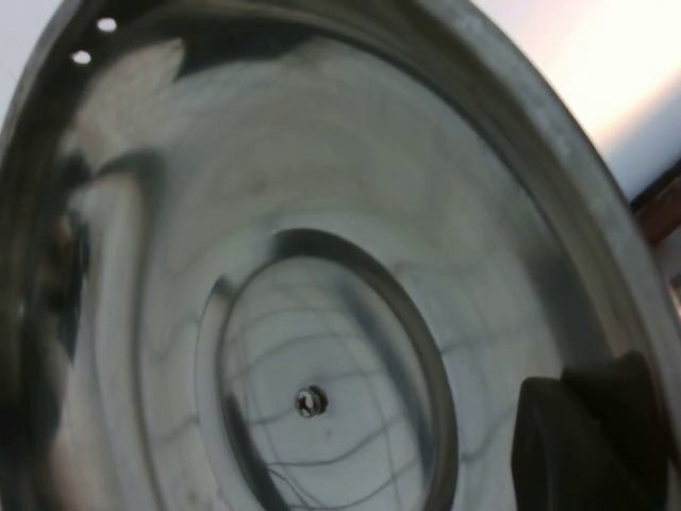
From the viewpoint of this photo, the spot at pixel (211, 404) is 164 mm away.
The estimated distance from the spot at pixel (111, 251) to the spot at pixel (187, 241) is 19 mm.
From the lens, the spot at pixel (179, 96) is about 141 mm away.
A straight line from the spot at pixel (231, 127) to the spot at pixel (211, 404) would be 70 mm long.
